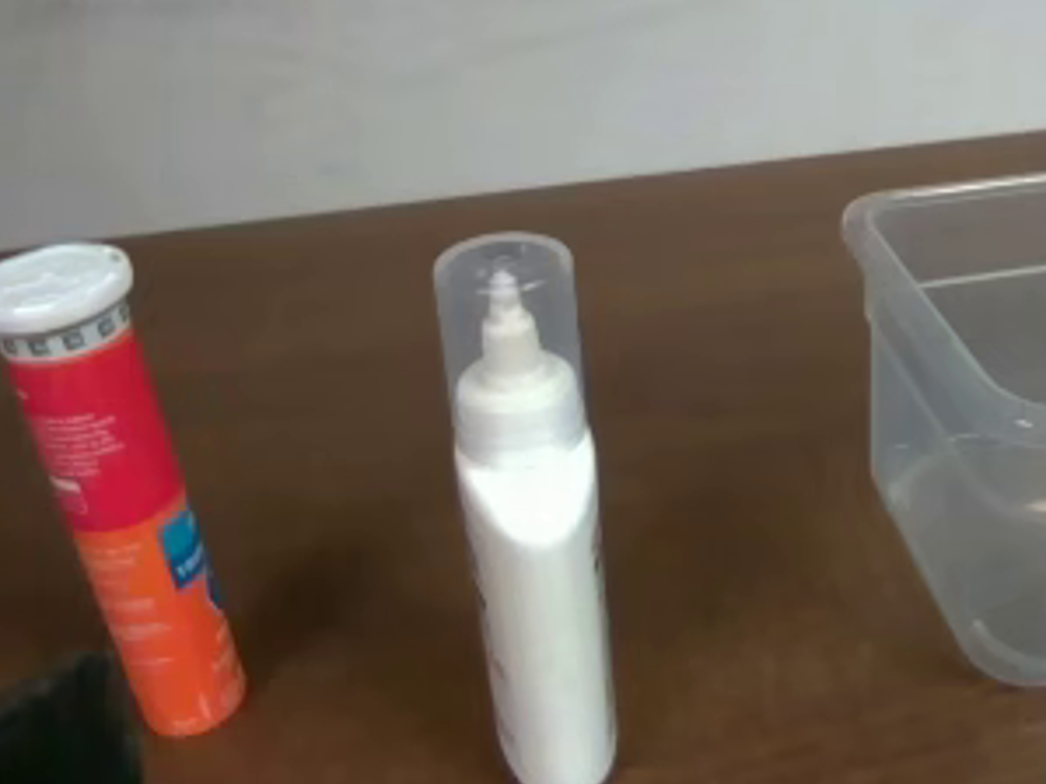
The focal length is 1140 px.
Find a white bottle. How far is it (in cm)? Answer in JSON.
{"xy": [523, 421], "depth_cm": 23.9}
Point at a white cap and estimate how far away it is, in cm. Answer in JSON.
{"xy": [47, 288], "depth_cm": 25.0}
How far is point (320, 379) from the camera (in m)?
0.473
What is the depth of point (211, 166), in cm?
59.3
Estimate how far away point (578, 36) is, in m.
0.602
